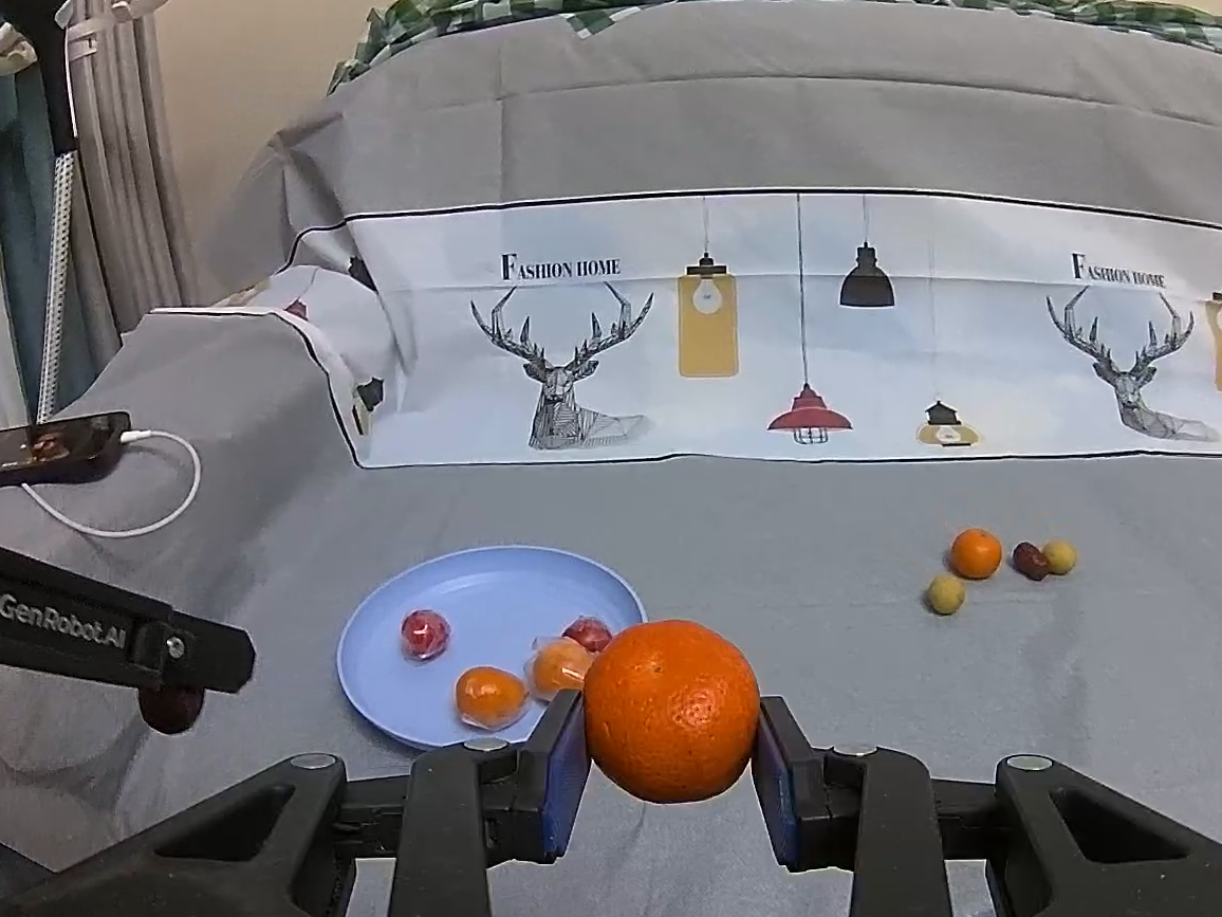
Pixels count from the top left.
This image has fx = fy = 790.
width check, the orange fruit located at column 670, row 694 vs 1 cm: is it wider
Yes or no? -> Yes.
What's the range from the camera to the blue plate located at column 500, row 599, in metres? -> 0.54 m.
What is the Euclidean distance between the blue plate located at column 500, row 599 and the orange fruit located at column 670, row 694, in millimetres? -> 432 mm.
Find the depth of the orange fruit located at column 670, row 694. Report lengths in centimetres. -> 12 cm.
